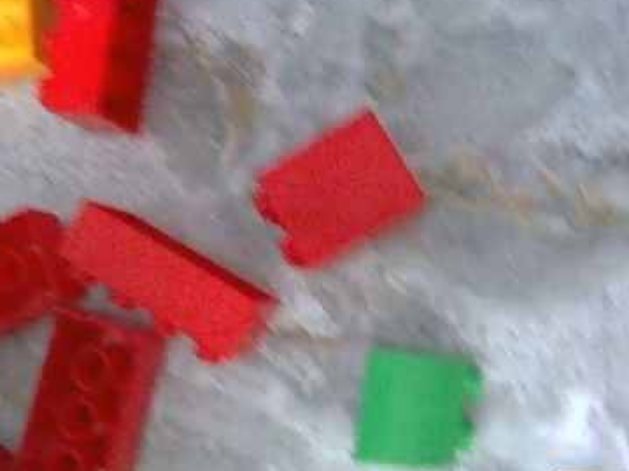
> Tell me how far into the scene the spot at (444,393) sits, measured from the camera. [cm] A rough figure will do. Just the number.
19
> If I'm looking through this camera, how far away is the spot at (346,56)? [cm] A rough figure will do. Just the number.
23
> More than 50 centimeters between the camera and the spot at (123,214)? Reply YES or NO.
NO
